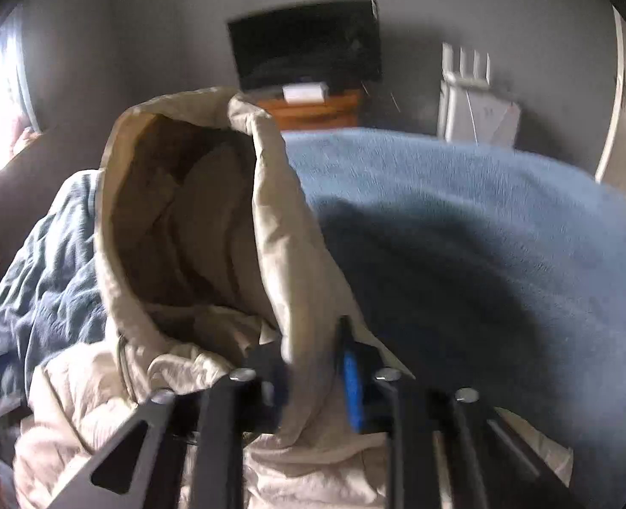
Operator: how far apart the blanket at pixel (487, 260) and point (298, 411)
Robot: 21 centimeters
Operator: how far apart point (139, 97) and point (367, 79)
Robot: 146 centimeters
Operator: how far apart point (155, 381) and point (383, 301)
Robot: 19 centimeters
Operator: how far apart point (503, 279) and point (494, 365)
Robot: 8 centimeters
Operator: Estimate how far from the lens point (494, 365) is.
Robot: 17 centimeters
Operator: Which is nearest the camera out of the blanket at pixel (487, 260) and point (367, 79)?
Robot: the blanket at pixel (487, 260)
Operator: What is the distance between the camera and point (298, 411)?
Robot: 9 centimeters
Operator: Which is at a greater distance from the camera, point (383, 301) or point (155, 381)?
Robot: point (383, 301)
